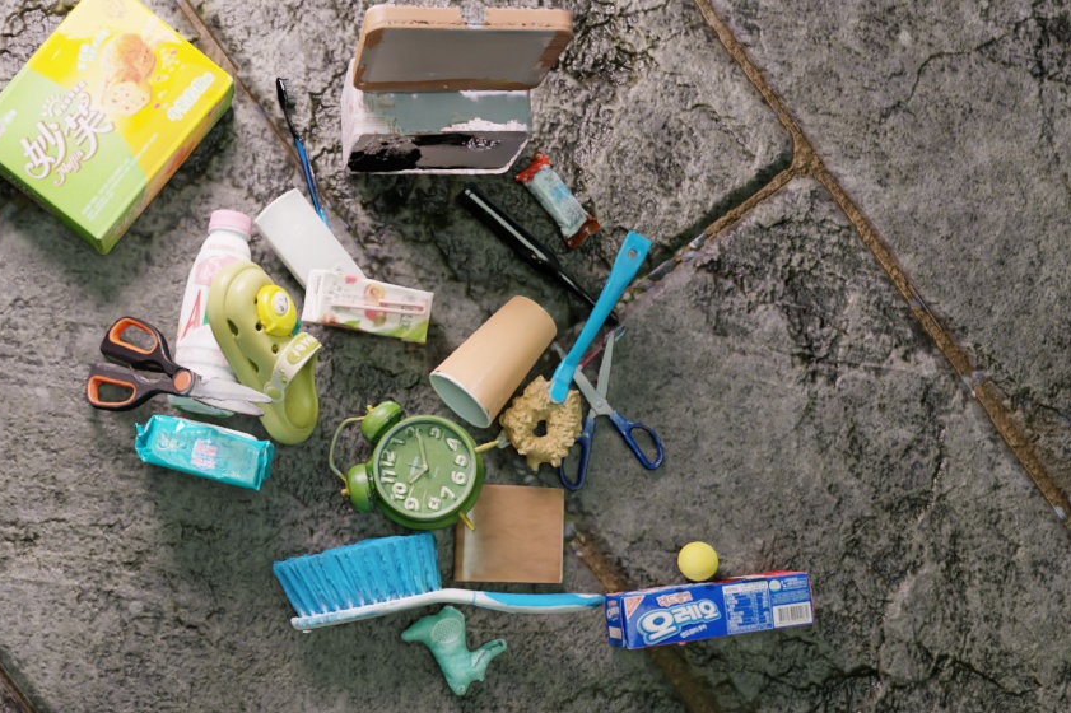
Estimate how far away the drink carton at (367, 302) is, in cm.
114.9
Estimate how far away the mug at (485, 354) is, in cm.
117.4
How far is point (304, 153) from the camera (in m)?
1.174
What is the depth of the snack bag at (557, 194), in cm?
121.4
